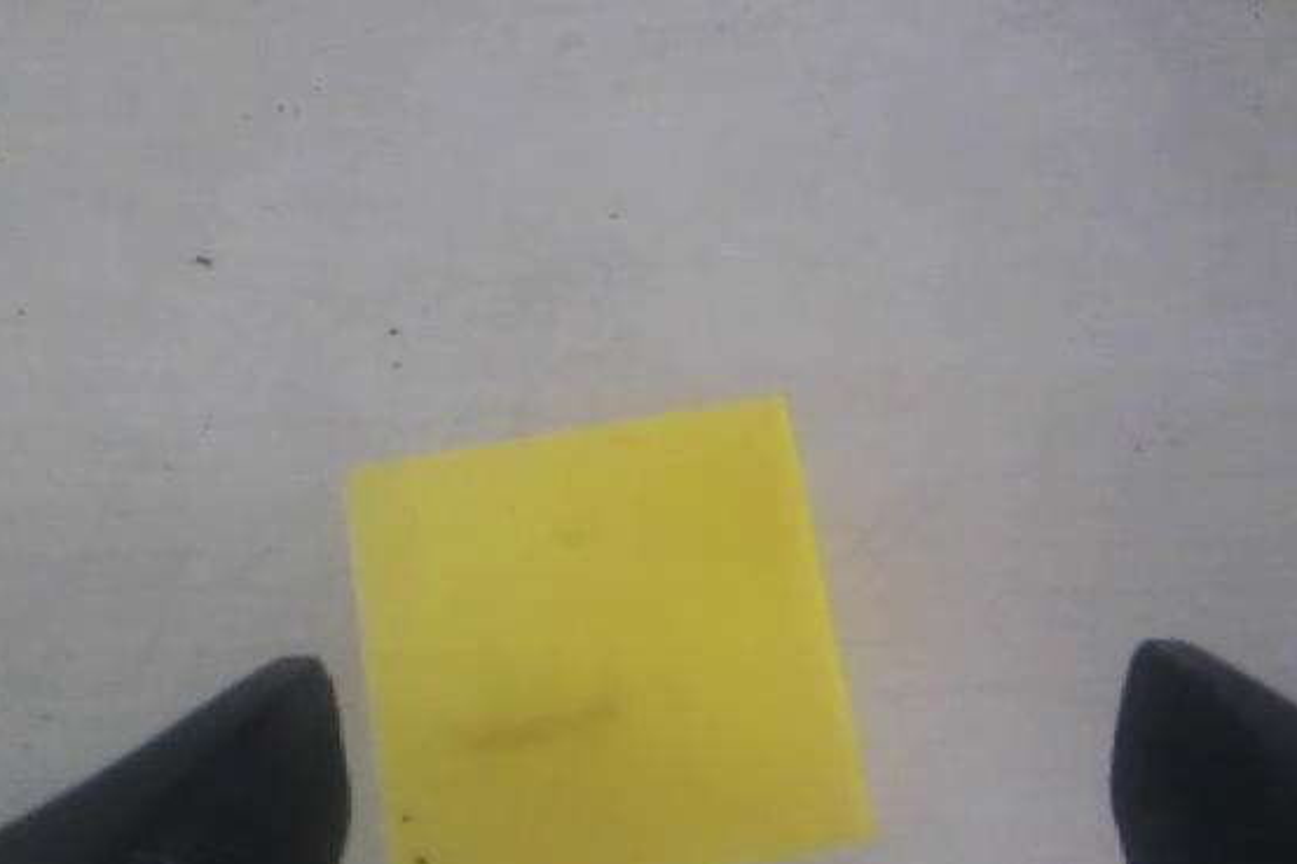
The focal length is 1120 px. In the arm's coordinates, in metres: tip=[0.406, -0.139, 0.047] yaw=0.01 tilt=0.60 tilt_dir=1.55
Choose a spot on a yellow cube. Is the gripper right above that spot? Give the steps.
Yellow cube: at (602, 659)
Spot straight below the gripper: (710, 778)
Gap right in the image ≈ -0.015 m
Gap up in the image ≈ 0.015 m
Image right, in the arm's axes = (cos(yaw), sin(yaw)) = (cos(0.01), sin(0.01)) = (1.000, 0.010)
Image up, in the arm's axes = (-sin(yaw), cos(yaw)) = (-0.010, 1.000)
Move = gap right × image right + gap up × image up = -0.015 × (1.000, 0.010) + 0.015 × (-0.010, 1.000) = (-0.015, 0.015) m
New position = tip + move = (0.406, -0.139) + (-0.015, 0.015) = (0.391, -0.124) m
Distance to move = √((-0.015)² + 0.015²) = 0.021 m
Lined up (within 0.02 m)? 0.021 ≥ 0.02, so no
